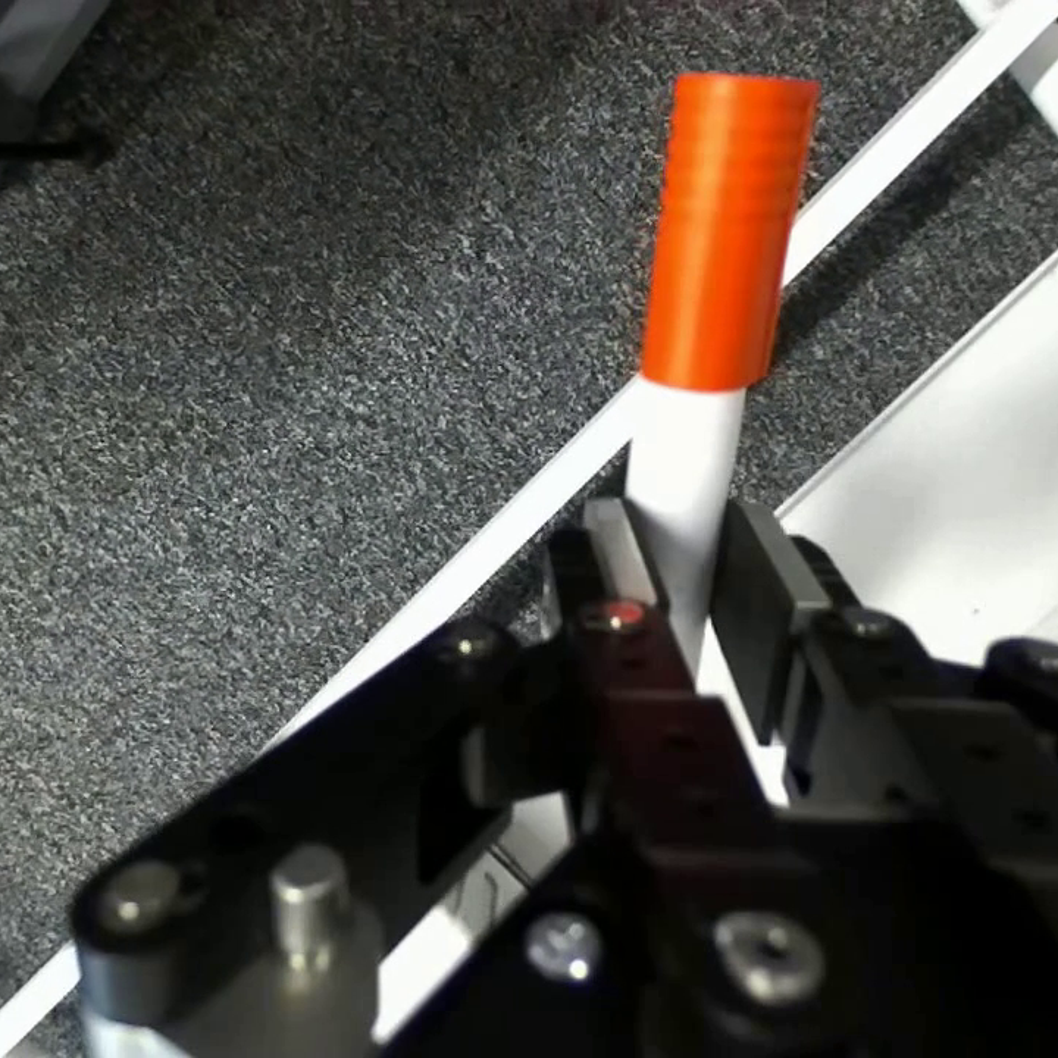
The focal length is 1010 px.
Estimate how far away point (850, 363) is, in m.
0.918
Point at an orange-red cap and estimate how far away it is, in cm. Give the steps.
Position in the image: (742, 115)
Edges: (706, 390), (748, 77)
Size in pixels = √((748 - 706)² + (390 - 77)²) = 316 px
Actual size ≈ 4.5 cm
Distance from the camera = focal length × actual size / size in pixels = 1010 × 4.5 / 316 = 14.4 cm
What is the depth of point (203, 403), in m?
0.917
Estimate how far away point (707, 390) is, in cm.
15.7
